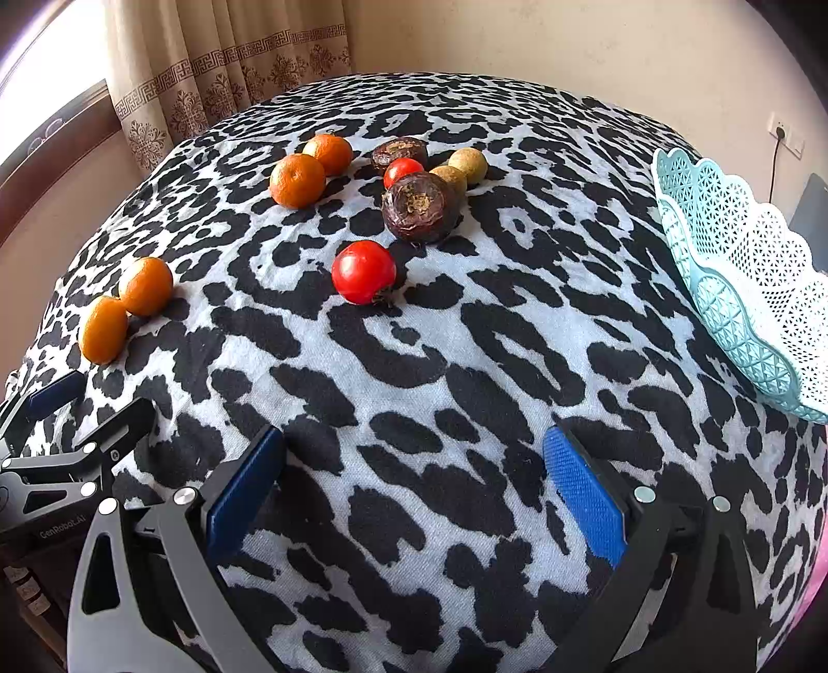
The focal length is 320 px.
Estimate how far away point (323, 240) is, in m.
0.174
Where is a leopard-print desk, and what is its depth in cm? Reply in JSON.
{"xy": [466, 363], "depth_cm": 12.5}
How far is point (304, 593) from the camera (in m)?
0.076
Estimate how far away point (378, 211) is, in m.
0.186
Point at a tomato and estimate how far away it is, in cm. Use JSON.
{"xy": [364, 272], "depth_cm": 13.2}
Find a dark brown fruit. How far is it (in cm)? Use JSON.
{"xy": [420, 207], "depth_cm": 15.5}
